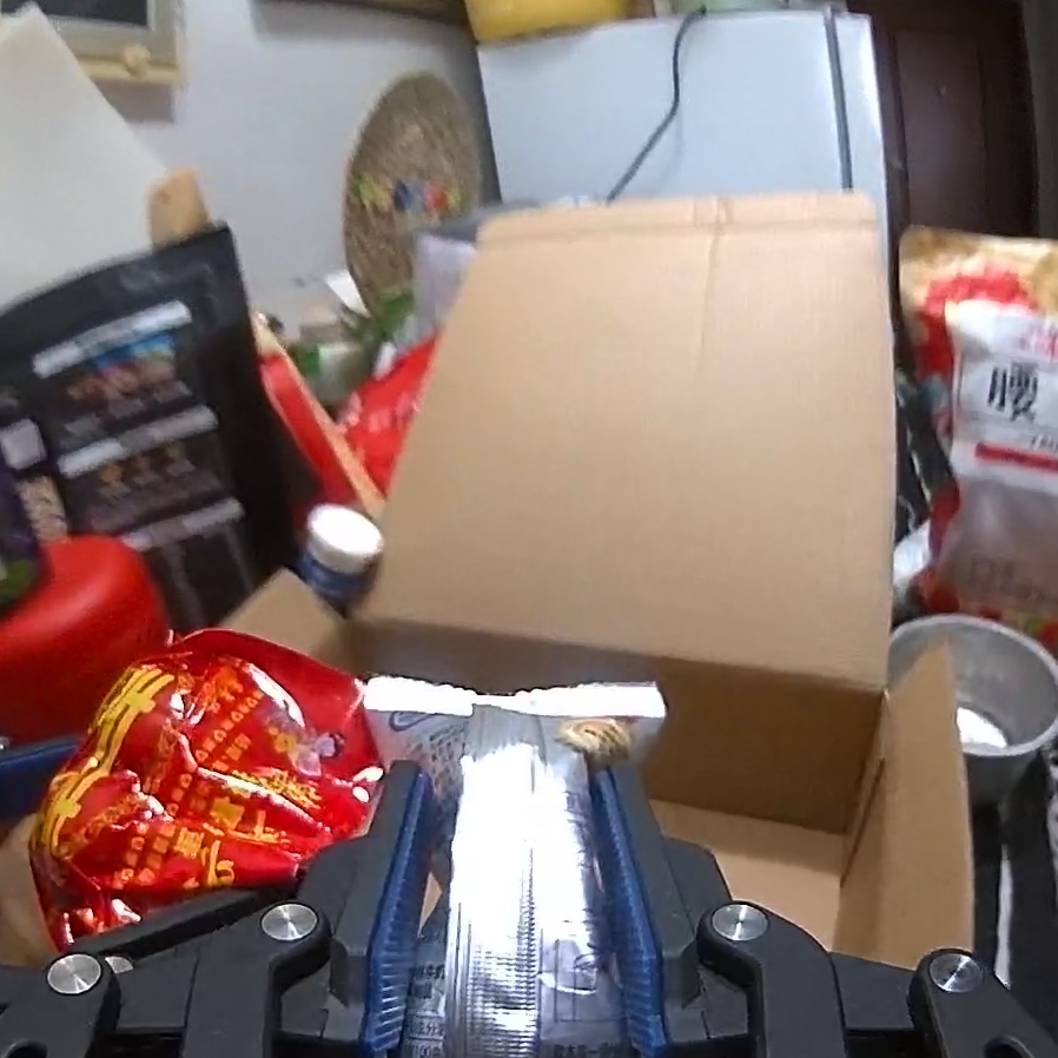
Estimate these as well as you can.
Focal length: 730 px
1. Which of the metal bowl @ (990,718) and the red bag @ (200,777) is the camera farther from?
the metal bowl
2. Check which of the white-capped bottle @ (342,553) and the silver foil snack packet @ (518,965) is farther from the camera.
the white-capped bottle
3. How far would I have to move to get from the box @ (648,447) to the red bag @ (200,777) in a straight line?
23.0 centimetres
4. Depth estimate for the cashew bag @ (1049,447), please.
26.9 centimetres
